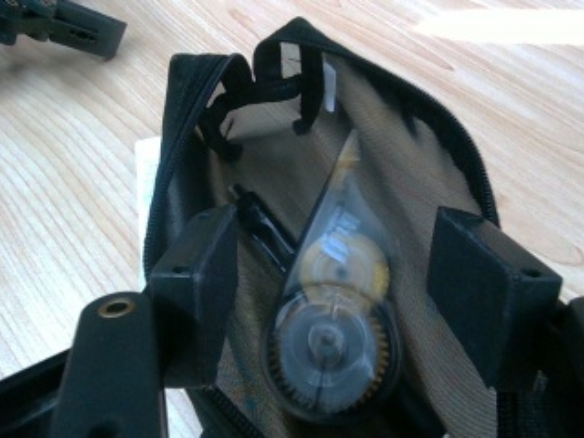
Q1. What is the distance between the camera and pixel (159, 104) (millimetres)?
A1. 231 millimetres.

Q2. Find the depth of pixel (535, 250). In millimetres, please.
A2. 177 millimetres.

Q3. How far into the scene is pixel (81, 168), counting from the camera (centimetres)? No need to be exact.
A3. 21 centimetres.

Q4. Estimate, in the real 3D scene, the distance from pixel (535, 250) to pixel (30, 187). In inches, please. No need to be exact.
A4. 10 inches.

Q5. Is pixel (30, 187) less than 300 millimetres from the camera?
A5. Yes.

